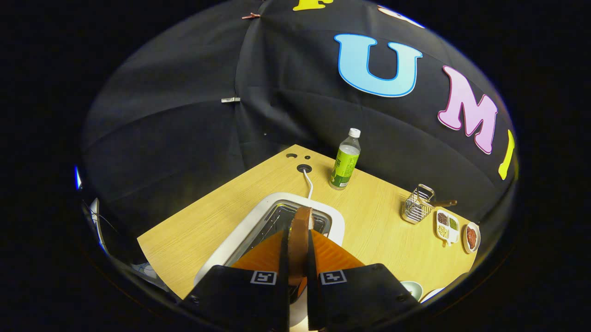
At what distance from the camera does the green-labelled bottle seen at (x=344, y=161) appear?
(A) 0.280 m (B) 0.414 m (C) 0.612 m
(B)
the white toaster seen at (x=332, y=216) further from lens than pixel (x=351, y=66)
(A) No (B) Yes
(A)
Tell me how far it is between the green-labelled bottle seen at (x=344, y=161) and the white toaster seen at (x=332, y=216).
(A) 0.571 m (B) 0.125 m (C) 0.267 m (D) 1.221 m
(C)
